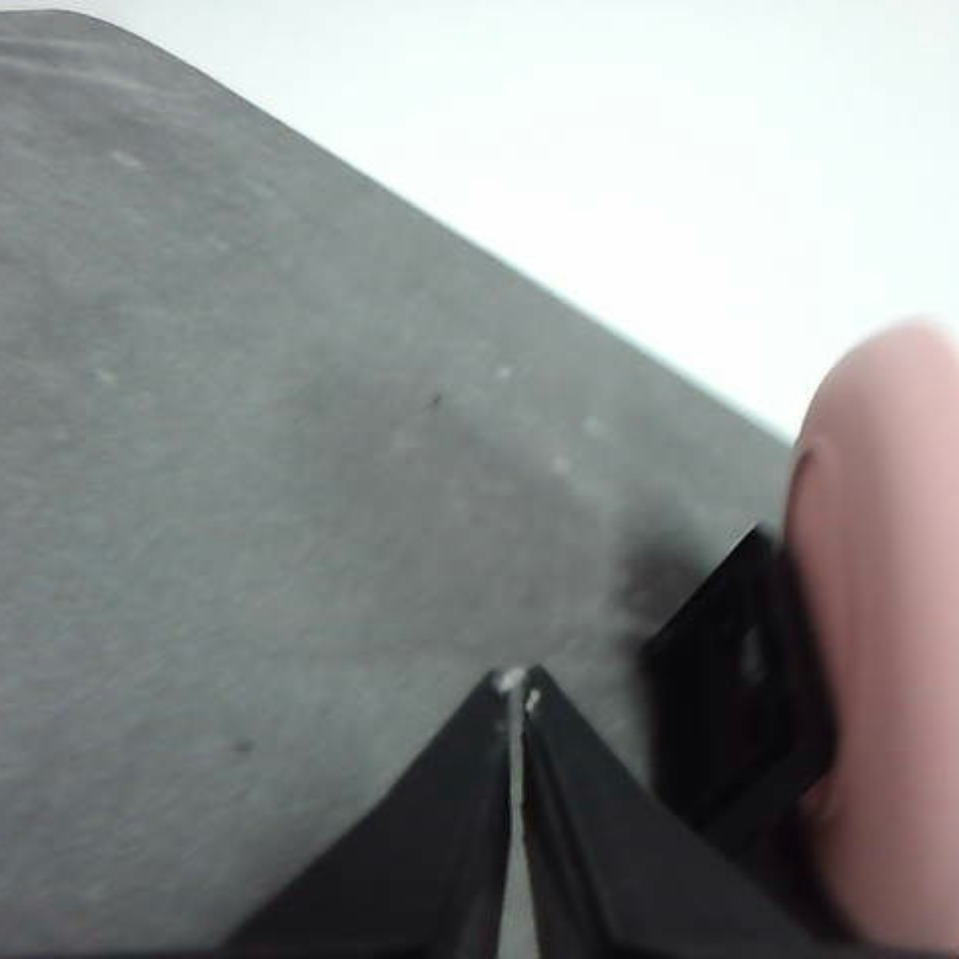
The distance separating the pink plate @ (912, 620) from the fingertips is 0.141 meters.
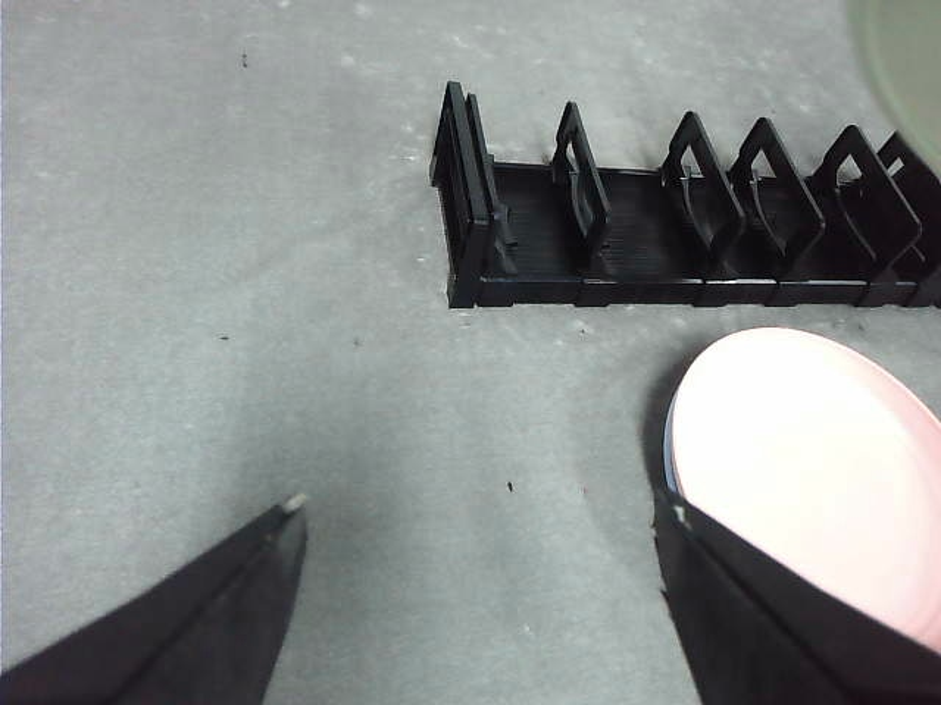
The distance separating the pink plate @ (809, 457) from the fingertips is 0.353 meters.
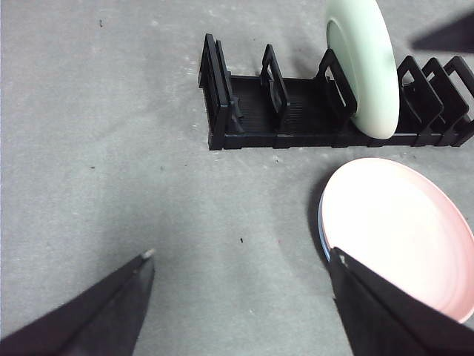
The distance separating the rack @ (252, 111) from the fingertips is 0.356 meters.
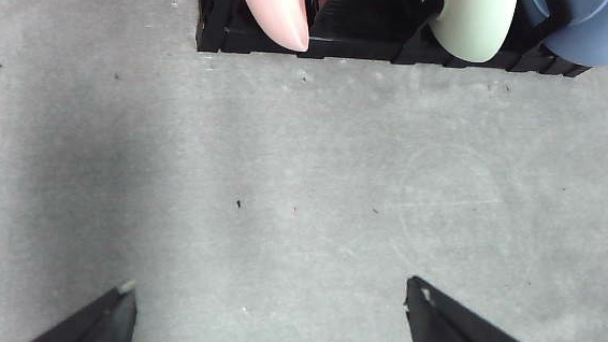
The distance separating the rack @ (361, 5) from the fingertips is 0.354 meters.
